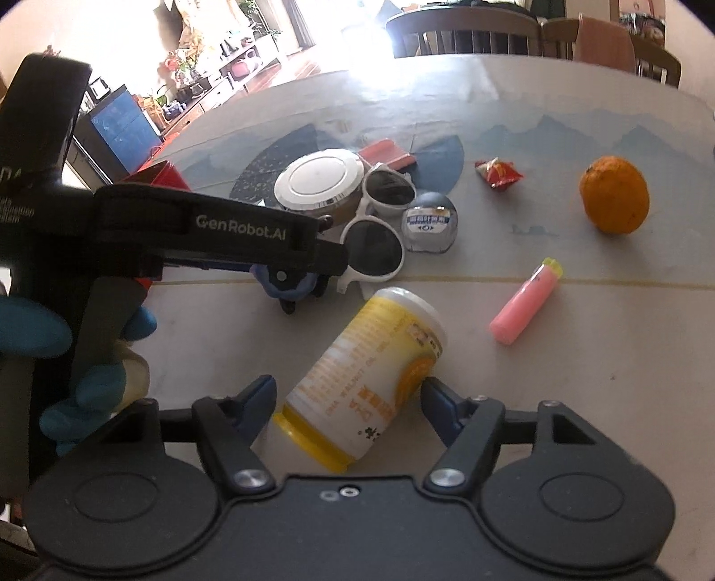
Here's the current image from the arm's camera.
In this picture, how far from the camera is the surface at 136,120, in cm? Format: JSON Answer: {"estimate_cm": 172.2}
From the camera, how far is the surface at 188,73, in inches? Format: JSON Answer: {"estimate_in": 90.2}
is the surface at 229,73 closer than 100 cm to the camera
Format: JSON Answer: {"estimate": false}
